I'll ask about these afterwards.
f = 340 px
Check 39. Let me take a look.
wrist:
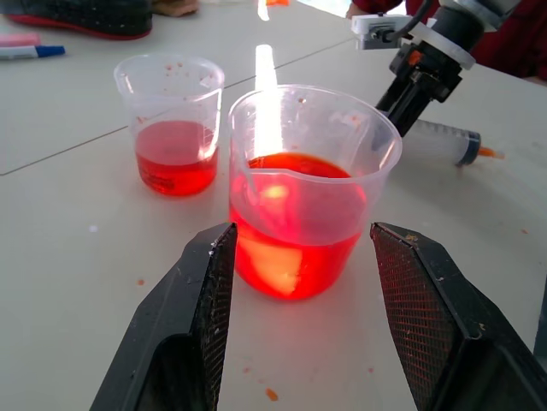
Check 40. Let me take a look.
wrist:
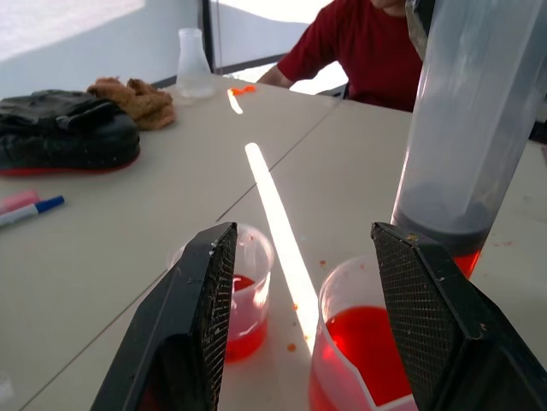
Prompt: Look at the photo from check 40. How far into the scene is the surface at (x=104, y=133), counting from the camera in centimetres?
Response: 47.4 centimetres

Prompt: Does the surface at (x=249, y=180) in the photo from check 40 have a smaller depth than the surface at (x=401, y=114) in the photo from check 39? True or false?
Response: false

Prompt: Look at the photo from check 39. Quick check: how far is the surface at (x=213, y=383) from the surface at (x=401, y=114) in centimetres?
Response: 30.6 centimetres

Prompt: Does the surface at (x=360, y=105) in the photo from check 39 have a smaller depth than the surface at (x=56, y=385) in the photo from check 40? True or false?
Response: true

